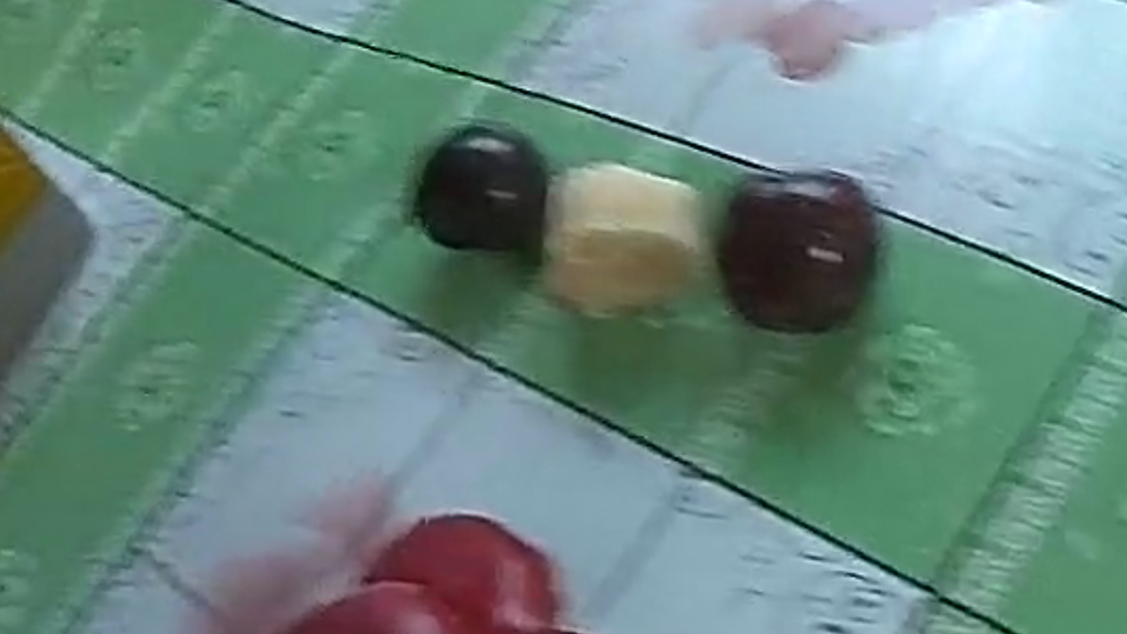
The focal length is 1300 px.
Operator: What would you say the width of the pale fruit chunk at <618, 236> is? (in centimetres)
Robot: approximately 2.7 cm
Operator: How far from the camera would you say the pale fruit chunk at <618, 236> is? (in centimetres)
Robot: approximately 21.9 cm
